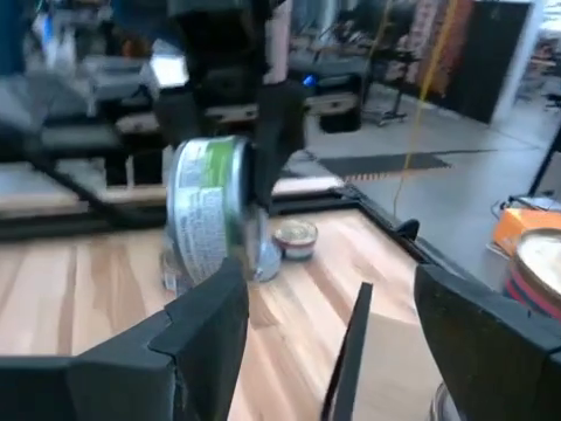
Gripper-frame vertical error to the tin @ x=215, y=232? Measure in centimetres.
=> Move the gripper 2.2 cm down.
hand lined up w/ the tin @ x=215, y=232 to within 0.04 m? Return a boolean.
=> False
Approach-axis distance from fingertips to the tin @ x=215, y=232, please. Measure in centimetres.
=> It's 8.1 cm.
